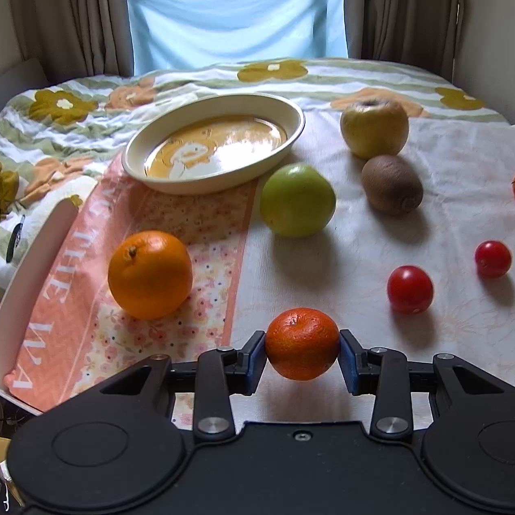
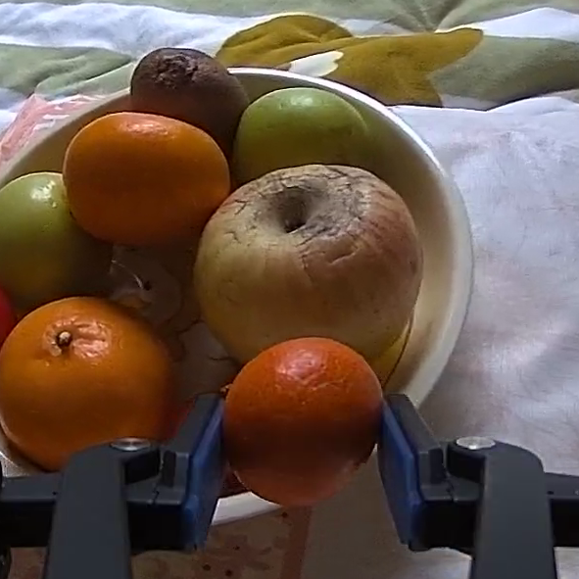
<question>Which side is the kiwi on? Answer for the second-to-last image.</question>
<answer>right</answer>
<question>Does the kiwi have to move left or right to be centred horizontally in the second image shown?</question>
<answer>right</answer>
